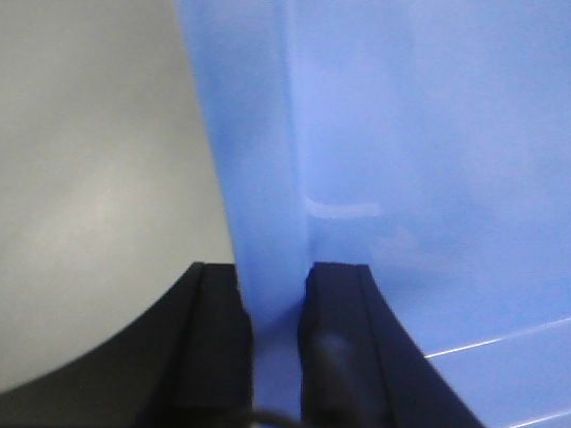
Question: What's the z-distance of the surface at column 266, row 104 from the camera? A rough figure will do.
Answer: 10 centimeters

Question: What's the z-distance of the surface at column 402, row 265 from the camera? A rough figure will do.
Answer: 17 centimeters

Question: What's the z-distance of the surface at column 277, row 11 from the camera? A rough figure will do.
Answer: 13 centimeters

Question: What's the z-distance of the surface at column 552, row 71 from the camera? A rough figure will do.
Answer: 15 centimeters

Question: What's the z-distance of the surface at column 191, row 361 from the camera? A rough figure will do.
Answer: 8 centimeters

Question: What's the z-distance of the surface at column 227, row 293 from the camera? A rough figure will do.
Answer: 10 centimeters

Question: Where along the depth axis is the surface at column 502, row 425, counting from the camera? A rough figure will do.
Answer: 18 centimeters

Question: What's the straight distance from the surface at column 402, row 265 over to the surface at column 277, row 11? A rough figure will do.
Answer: 9 centimeters

